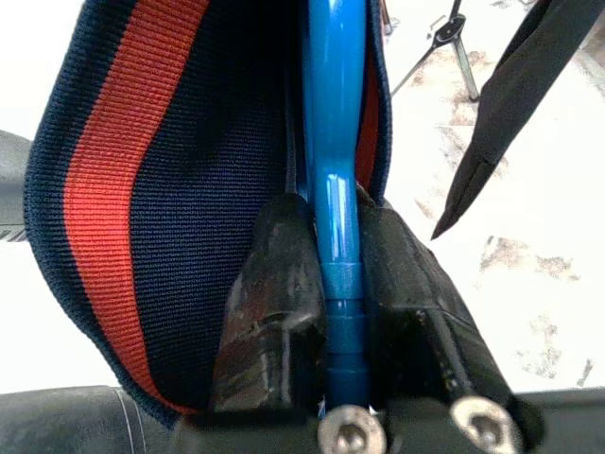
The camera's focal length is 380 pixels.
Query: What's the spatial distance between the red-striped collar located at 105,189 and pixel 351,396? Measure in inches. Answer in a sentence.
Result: Between the red-striped collar located at 105,189 and pixel 351,396, the distance is 2.5 inches.
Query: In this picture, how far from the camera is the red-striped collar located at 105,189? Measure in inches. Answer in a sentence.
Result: The depth of the red-striped collar located at 105,189 is 3.2 inches.
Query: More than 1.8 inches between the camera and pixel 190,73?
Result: Yes
